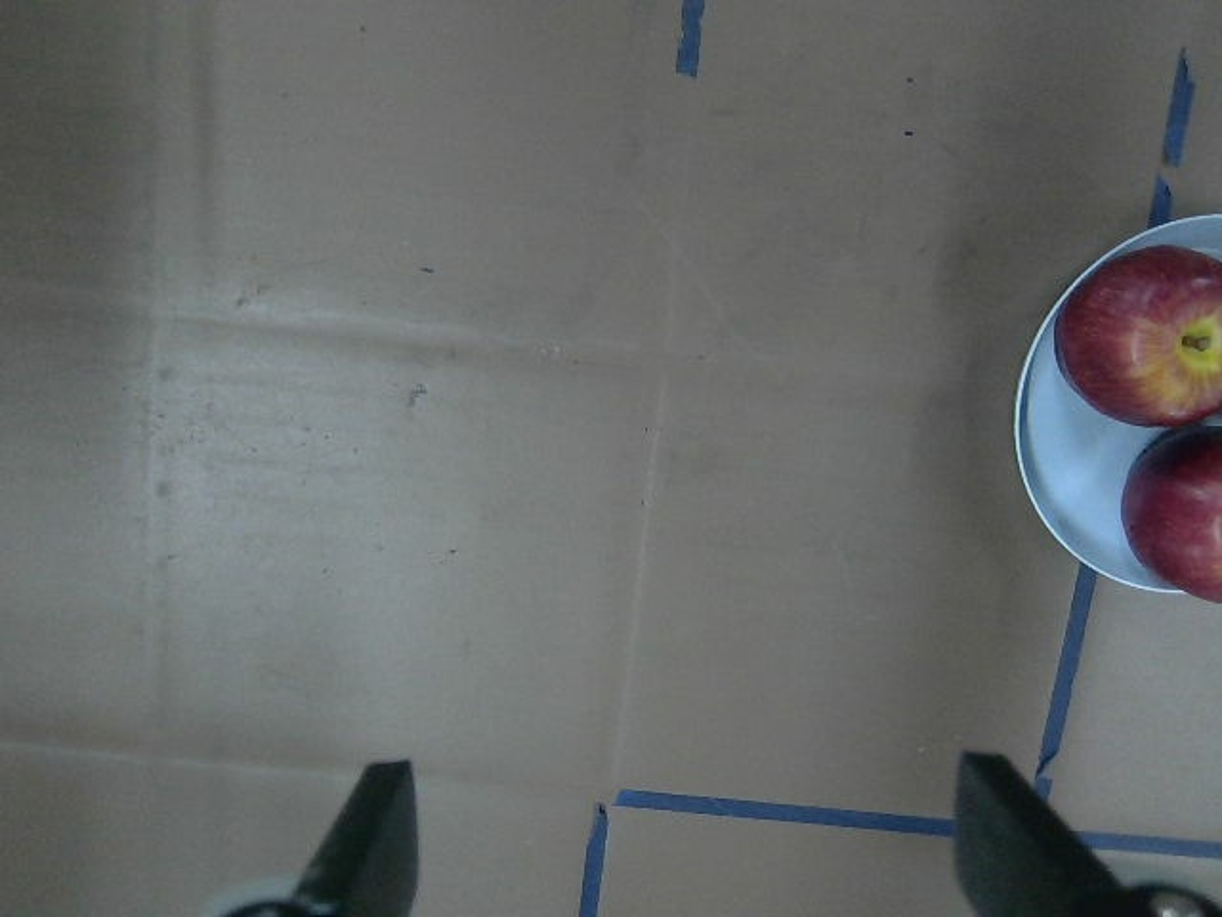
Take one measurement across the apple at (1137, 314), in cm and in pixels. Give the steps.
True size: about 7.6 cm
Opposite edges: (1137, 251), (1137, 425)
Apparent size = 425 - 251 = 174 px
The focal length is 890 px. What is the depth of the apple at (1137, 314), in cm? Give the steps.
Distance = focal length * true size / apparent size = 890 * 7.6 / 174 = 38.9 cm
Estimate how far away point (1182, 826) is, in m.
0.48
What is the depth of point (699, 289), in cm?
43.5
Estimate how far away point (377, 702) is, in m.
0.47
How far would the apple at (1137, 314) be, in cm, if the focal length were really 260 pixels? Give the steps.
Distance = focal length * true size / apparent size = 260 * 7.6 / 174 = 11.4 cm
